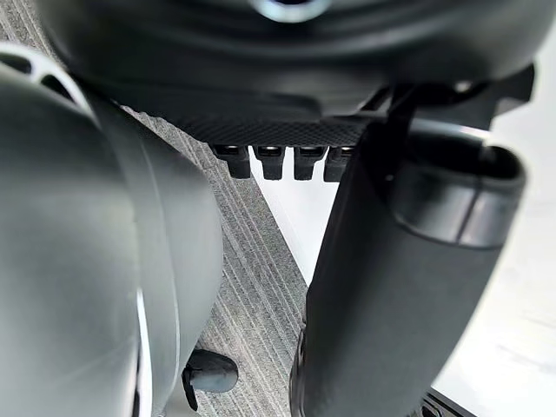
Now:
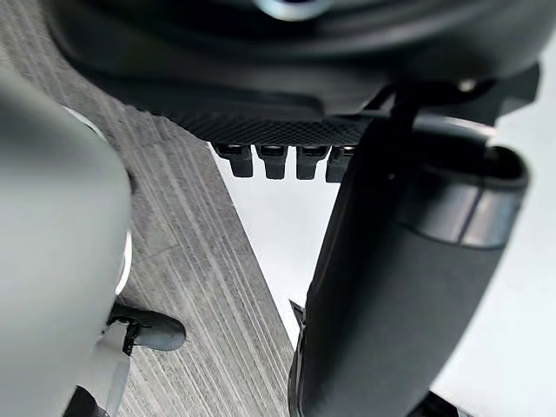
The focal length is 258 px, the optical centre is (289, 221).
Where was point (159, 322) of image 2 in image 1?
[209, 362]
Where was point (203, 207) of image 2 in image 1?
[248, 233]
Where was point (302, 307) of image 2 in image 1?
hidden
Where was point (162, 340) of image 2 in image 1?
[213, 382]
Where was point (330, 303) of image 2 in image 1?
on the gripper
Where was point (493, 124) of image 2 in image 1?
on the gripper
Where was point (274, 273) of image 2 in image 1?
hidden
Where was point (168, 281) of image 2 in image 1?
[217, 315]
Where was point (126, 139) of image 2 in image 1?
hidden
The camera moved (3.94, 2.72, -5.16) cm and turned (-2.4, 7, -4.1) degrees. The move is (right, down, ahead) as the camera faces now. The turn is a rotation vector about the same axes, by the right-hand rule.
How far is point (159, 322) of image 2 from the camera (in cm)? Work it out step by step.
Match in image 1: (209, 362)
Lens distortion: small
Without the rotation = (209, 362) rotated by (2.4, -7, 4.1) degrees = (165, 347)
Disparity in y = 347 - 322 = 25 px
Pixels from centre = 347 - 221 = 126 px
Depth = (focal length × move down - pixels from centre × move ahead) / disparity = (258 × 2.72 - 126 × (-5.16)) / 25 = (701.76 - (-650.16)) / 25 = 1351.92 / 25 = 54.1 cm
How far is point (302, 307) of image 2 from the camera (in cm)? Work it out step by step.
Match in image 1: hidden, so can't triangulate
Estimated depth ≈ 52.3 cm
